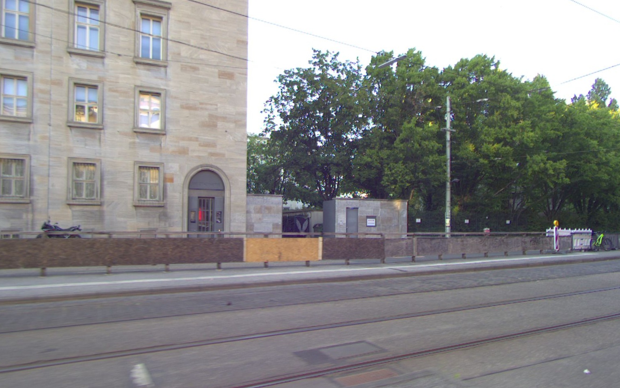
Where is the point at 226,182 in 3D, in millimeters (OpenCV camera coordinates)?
(-5174, -654, 24557)

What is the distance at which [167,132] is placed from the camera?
76.6ft

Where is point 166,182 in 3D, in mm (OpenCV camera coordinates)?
(-8459, -649, 23149)

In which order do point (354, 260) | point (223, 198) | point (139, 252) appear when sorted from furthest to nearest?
1. point (223, 198)
2. point (354, 260)
3. point (139, 252)

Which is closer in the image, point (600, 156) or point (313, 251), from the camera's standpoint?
point (313, 251)

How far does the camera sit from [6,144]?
20.1 metres

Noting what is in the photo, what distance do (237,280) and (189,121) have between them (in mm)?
17140

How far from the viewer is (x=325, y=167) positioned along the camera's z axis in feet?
115

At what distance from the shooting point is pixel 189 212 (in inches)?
940

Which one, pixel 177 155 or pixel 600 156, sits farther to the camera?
pixel 600 156

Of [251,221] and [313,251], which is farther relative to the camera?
[251,221]

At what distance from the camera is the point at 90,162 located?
2185 centimetres

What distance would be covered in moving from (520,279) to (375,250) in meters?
4.49

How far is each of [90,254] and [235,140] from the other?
16.1m

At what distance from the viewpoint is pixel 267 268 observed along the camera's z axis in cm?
1086

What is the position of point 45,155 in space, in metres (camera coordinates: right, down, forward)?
(-14.06, -1.96, 20.70)

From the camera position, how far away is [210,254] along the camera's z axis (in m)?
11.0

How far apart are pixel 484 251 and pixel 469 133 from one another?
18.7 metres

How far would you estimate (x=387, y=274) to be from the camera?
1108cm

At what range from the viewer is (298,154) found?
106 ft

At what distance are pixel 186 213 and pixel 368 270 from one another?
15.7 metres

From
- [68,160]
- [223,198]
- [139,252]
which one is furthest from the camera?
[223,198]

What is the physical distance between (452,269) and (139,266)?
379 inches
